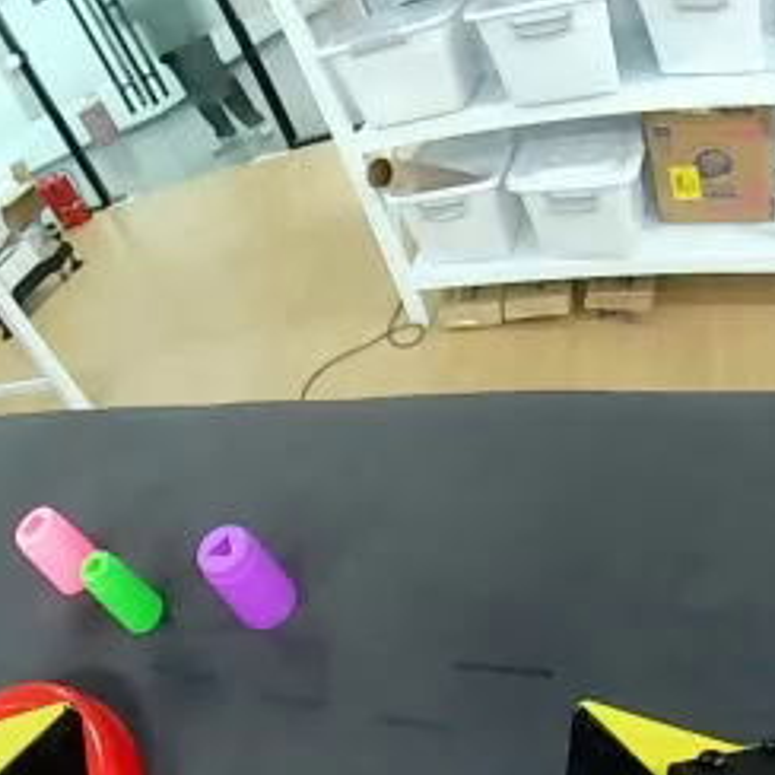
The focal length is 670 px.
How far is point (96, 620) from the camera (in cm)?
41.9
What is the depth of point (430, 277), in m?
1.621
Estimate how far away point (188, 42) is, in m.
3.009
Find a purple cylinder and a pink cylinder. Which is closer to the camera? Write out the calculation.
Purple cylinder: at (236, 563), depth ≈ 33.0 cm
Pink cylinder: at (46, 535), depth ≈ 41.2 cm
Depths: 33.0 < 41.2
Answer: purple cylinder
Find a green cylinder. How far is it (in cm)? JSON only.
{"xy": [122, 595], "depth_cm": 37.1}
